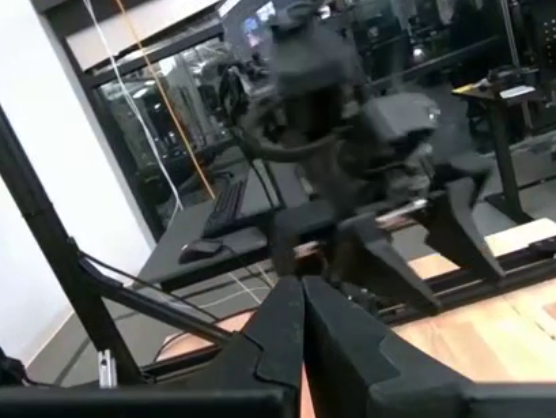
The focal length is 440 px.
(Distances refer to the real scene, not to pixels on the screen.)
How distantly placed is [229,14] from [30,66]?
2410 mm

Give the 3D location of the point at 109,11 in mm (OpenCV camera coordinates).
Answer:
(-1295, -1512, 3339)

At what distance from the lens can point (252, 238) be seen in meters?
1.09

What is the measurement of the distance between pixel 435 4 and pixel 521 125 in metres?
1.14

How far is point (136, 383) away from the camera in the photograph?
2.362 ft

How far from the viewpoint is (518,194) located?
266.4 centimetres

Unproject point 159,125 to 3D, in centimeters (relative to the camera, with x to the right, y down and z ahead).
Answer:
(-98.3, -68.8, 363.2)

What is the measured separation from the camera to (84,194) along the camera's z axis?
10.567 ft

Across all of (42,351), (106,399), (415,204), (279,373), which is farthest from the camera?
(42,351)

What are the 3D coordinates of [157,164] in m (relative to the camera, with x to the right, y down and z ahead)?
(-1.030, -0.381, 3.717)

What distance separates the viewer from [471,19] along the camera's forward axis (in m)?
3.43

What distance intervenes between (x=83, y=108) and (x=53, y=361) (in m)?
1.90

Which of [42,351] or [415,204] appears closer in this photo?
[415,204]

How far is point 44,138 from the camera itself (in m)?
2.99

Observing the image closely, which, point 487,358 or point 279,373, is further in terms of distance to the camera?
point 487,358

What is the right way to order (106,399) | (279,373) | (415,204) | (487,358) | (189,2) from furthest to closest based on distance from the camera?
(189,2) → (487,358) → (415,204) → (279,373) → (106,399)

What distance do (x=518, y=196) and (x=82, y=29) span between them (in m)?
3.31

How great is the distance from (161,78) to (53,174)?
3.768ft

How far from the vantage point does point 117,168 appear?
360.5 cm

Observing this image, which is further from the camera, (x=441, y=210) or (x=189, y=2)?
(x=189, y=2)

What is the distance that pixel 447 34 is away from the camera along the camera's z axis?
346.8 centimetres

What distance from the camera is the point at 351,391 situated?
6.5 centimetres

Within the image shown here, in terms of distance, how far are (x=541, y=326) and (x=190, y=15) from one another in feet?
11.11
